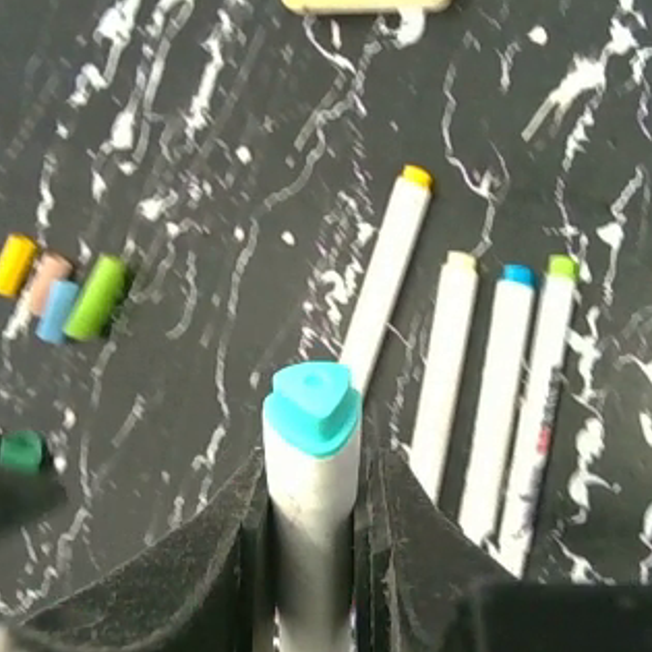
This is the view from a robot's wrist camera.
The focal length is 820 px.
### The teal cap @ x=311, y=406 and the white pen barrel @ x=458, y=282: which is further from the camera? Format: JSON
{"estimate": "white pen barrel"}

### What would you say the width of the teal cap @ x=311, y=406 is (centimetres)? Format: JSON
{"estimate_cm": 1.3}

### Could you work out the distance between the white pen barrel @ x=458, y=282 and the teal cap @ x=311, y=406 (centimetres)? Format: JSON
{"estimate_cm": 19.3}

